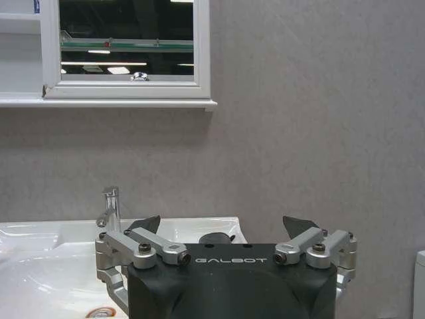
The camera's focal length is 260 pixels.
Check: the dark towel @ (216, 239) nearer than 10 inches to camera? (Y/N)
N.
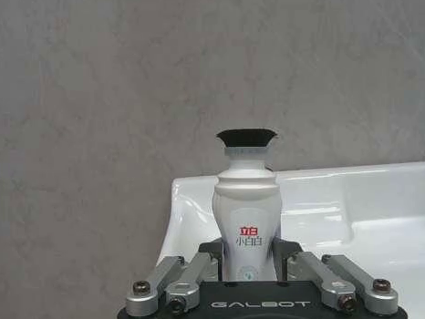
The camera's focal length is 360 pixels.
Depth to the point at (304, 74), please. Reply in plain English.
Roughly 17.2 inches from the viewpoint.
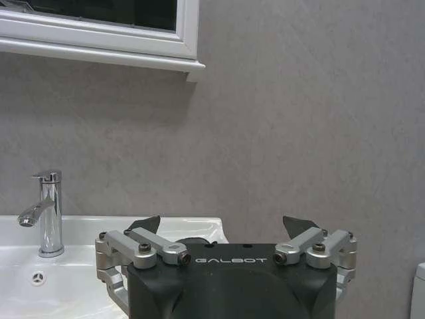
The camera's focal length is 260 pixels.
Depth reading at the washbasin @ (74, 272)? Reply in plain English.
21.1 inches from the camera.
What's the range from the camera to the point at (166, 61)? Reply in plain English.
21.9 inches or so.
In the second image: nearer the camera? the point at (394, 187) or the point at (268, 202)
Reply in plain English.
I'd say the point at (268, 202).
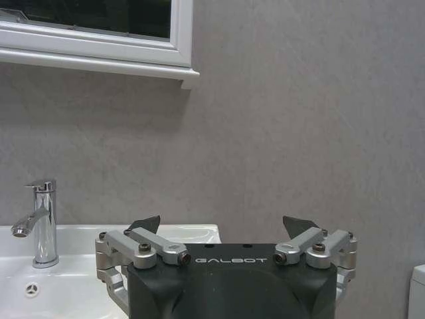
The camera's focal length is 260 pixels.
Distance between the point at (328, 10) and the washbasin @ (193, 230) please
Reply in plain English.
roughly 29.6 inches
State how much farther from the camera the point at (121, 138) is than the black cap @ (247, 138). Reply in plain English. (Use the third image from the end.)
Depth difference is 9.7 inches.
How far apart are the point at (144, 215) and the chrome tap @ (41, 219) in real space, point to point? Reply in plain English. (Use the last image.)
It comes to 9.2 inches.
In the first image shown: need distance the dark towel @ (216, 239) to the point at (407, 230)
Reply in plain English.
Best guess: 29.8 inches.
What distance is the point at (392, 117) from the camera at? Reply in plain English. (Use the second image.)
It's roughly 17.7 inches from the lens.
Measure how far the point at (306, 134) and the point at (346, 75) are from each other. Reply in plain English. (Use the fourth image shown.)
About 8.8 inches apart.
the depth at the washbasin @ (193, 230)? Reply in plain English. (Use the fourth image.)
I'd estimate 26.4 inches.
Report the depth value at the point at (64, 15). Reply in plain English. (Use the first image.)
Close to 28.8 inches.
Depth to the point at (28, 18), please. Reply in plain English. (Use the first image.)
Somewhere near 28.4 inches.
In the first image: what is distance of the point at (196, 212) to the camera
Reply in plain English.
Its depth is about 35.1 inches.
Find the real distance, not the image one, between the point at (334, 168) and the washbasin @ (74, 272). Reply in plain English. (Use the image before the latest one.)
Straight line: 29.1 inches.
